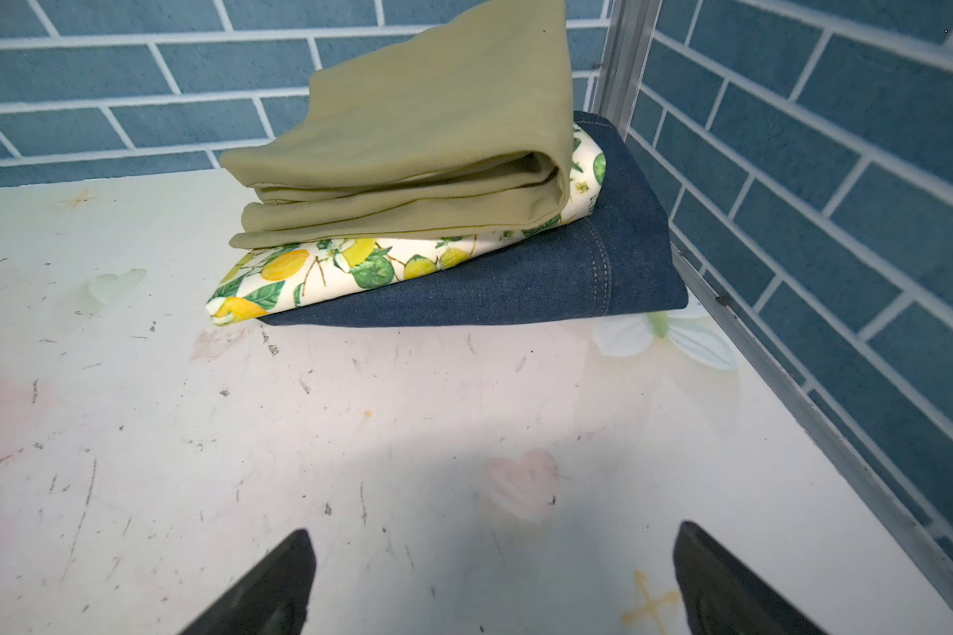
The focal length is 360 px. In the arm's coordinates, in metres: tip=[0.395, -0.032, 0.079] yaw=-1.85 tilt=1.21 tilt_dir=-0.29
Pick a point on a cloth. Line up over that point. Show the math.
Cloth: at (427, 148)
Where the gripper would land: (482, 590)
Error right in the picture: about -0.028 m
Error up in the picture: about 0.145 m
Picture right, in the arm's axes = (cos(yaw), sin(yaw)) = (cos(-1.85), sin(-1.85)) = (-0.276, -0.961)
Picture up, in the arm's axes = (-sin(yaw), cos(yaw)) = (0.961, -0.276)
Move = error right * picture right + error up * picture up = -0.028 * (-0.276, -0.961) + 0.145 * (0.961, -0.276) = (0.147, -0.013) m
Target = tip + move = (0.395, -0.032) + (0.147, -0.013) = (0.542, -0.045) m
Distance to move = sqrt(0.147^2 + (-0.013)^2) = 0.148 m
Lined up already (within 0.02 m)? 0.148 >= 0.02, so no
